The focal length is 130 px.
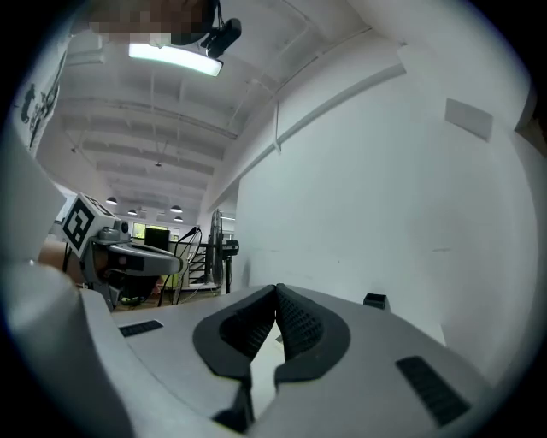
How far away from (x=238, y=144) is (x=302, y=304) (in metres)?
3.34

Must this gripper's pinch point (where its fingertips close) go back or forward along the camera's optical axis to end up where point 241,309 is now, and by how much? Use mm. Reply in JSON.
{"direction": "back", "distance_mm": 37}

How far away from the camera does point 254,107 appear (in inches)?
88.31

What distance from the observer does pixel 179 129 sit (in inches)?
102.18

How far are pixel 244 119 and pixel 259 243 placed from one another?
114.13 inches

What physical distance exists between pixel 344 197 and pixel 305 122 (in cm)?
90.1

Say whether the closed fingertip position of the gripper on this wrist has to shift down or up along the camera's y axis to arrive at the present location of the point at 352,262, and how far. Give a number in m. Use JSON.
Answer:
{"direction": "down", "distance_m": 0.178}

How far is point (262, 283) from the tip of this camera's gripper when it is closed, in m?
1.25

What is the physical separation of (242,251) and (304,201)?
1.14 meters

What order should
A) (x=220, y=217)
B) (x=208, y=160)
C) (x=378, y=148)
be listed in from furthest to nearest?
(x=208, y=160) → (x=220, y=217) → (x=378, y=148)

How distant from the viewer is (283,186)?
1.21m

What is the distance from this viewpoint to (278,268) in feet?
3.48

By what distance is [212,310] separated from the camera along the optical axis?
6.4 cm

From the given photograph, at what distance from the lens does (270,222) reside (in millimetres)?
1264

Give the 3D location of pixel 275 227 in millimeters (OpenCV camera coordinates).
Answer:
(8, 80, 1189)

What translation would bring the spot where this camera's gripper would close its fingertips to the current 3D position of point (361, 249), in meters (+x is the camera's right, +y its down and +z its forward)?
(0.449, 0.105, 0.474)

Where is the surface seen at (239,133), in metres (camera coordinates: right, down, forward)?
(-0.907, -2.216, 2.929)

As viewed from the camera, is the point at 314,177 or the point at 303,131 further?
the point at 303,131

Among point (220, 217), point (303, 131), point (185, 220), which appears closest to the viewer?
point (303, 131)

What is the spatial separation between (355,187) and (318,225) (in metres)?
0.33

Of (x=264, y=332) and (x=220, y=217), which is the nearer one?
(x=264, y=332)

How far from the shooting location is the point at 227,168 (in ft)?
9.68

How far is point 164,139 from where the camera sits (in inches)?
108.45

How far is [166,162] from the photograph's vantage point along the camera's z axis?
3388 mm

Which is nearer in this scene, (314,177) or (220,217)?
(314,177)

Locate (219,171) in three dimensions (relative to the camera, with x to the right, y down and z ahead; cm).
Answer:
(-176.0, -149.1, 377.4)

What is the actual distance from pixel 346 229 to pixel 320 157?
1.885 feet
